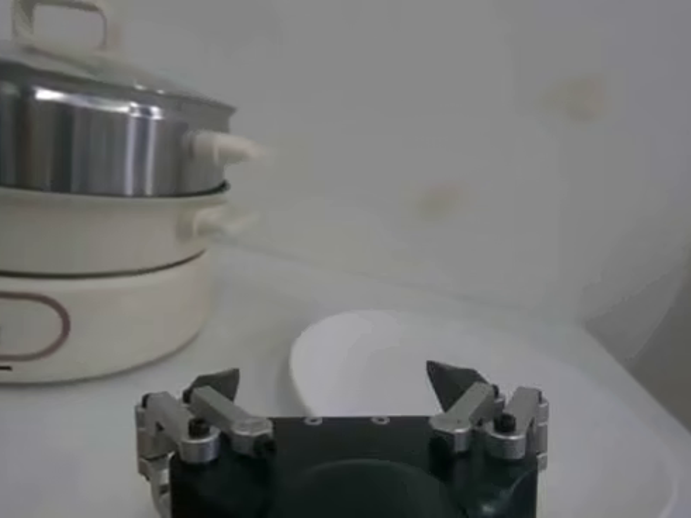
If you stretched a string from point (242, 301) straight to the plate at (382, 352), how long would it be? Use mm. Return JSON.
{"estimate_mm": 185}

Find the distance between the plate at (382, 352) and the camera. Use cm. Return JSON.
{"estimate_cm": 48.8}

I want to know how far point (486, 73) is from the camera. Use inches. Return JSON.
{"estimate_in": 26.8}

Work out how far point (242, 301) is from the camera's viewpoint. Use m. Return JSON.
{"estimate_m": 0.562}

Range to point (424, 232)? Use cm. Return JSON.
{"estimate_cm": 73.8}

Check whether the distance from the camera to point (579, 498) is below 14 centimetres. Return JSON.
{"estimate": false}

